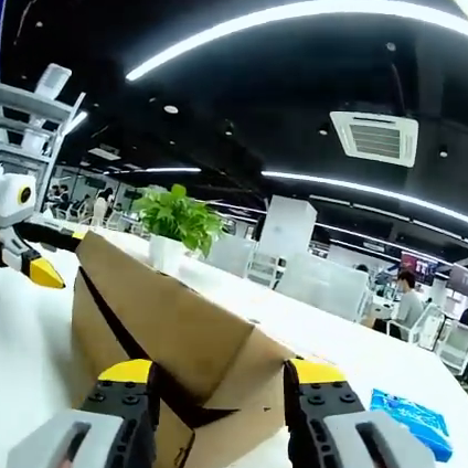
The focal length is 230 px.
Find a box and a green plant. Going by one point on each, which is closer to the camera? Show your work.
Box: at (133, 312), depth ≈ 13.1 cm
Green plant: at (171, 214), depth ≈ 81.2 cm
Comparison: 13.1 < 81.2
Closer to the camera: box
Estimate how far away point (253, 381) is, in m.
0.094
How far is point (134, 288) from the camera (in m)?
0.140
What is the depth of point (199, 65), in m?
1.919
